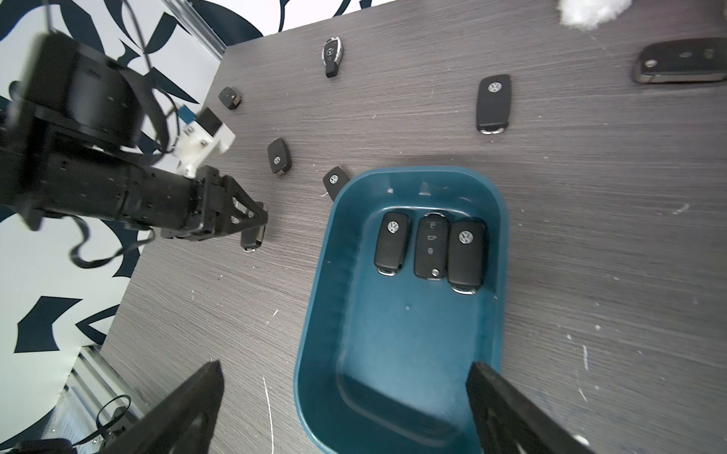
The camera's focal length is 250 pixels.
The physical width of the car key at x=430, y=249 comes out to 3 cm.
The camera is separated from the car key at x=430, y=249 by 26 cm.
